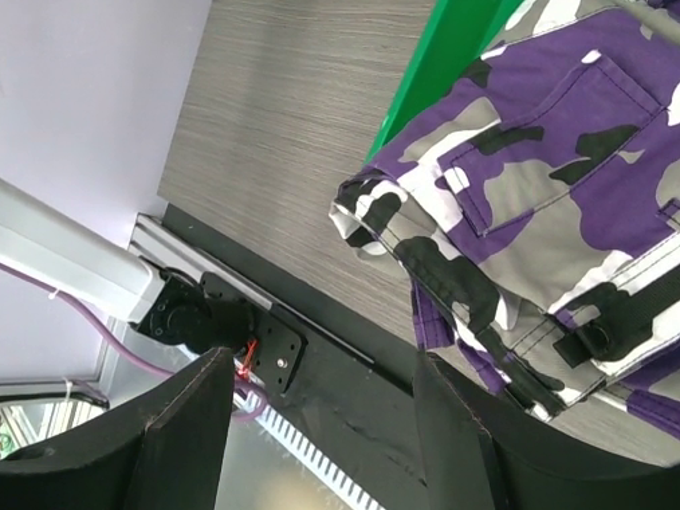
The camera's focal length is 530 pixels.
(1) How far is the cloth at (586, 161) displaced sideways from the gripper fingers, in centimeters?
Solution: Right 15.6 cm.
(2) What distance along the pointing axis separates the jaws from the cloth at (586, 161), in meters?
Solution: Approximately 0.185 m.
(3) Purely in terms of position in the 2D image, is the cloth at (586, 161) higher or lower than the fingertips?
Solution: Higher.
